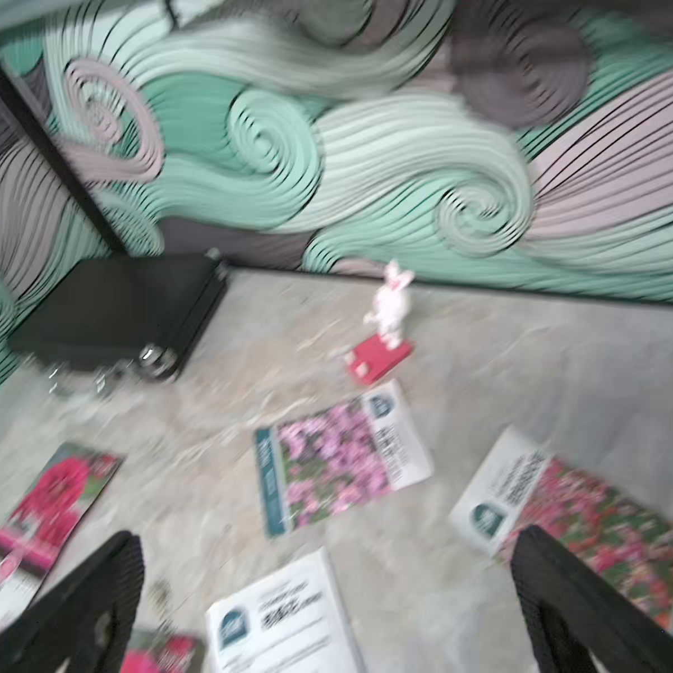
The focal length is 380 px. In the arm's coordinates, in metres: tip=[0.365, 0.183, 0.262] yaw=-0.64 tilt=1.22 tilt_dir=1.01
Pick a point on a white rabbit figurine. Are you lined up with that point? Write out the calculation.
White rabbit figurine: at (389, 300)
Where the gripper would land if lowered straight down: (399, 658)
Error right in the image ≈ 0.035 m (as if seen from straight overhead; perspective puts the point's pixel left of the landing spot)
Error up in the image ≈ 0.289 m
Image right, in the arm's axes = (cos(yaw), sin(yaw)) = (cos(-0.64), sin(-0.64)) = (0.802, -0.597)
Image up, in the arm's axes = (-sin(yaw), cos(yaw)) = (0.597, 0.802)
Move = error right × image right + error up × image up = 0.035 × (0.802, -0.597) + 0.289 × (0.597, 0.802) = (0.201, 0.211) m
Target = tip + move = (0.365, 0.183) + (0.201, 0.211) = (0.566, 0.394) m
Length of the move = √(0.201² + 0.211²) = 0.291 m
Lined up (within 0.02 m)? 0.291 ≥ 0.02, so no
